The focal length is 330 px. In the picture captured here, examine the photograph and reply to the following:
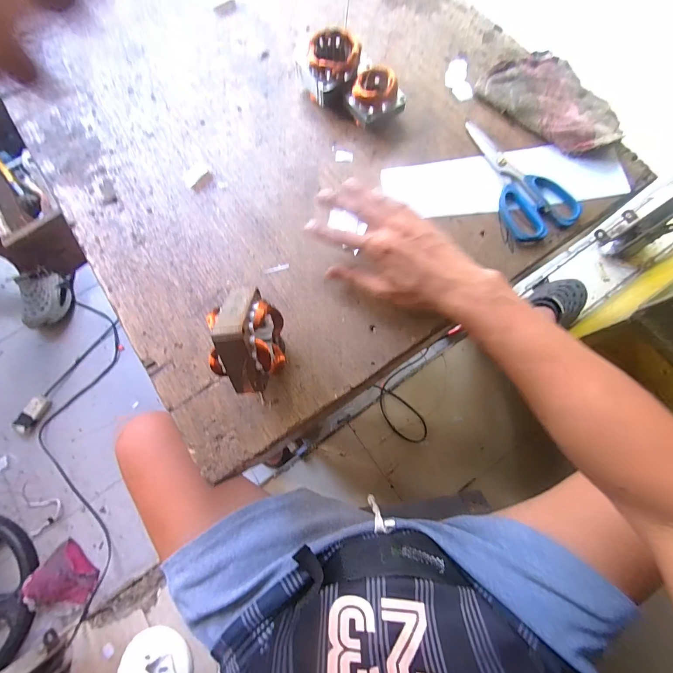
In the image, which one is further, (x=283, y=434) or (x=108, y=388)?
(x=108, y=388)

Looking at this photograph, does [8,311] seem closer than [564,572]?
No

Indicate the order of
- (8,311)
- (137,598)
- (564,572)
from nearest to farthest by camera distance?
1. (564,572)
2. (137,598)
3. (8,311)

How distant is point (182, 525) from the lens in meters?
0.42

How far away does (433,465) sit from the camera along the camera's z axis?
30.91 inches

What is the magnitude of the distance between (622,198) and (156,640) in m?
1.16

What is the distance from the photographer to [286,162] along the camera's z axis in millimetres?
425

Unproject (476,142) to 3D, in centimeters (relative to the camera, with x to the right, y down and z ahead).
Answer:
(17.9, -24.7, 42.1)

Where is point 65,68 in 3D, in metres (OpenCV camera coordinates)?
(-0.393, -0.389, 0.479)

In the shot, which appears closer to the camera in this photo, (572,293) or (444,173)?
(444,173)

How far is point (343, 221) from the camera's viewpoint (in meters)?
0.39

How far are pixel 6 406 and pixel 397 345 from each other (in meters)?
1.40

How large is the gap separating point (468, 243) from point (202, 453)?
373 millimetres

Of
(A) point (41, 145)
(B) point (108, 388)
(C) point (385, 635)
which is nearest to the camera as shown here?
(C) point (385, 635)

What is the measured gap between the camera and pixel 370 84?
1.358ft

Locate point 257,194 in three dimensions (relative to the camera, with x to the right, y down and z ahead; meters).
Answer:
(-0.100, -0.179, 0.415)

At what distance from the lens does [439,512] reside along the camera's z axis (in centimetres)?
54.8

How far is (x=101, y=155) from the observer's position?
43.7 centimetres

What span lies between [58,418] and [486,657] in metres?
1.23

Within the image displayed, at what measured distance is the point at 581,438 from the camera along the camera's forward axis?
0.871ft

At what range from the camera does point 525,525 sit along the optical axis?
428 mm

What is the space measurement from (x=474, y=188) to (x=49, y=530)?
4.425 ft

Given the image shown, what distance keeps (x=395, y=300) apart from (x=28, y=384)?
1.38 metres
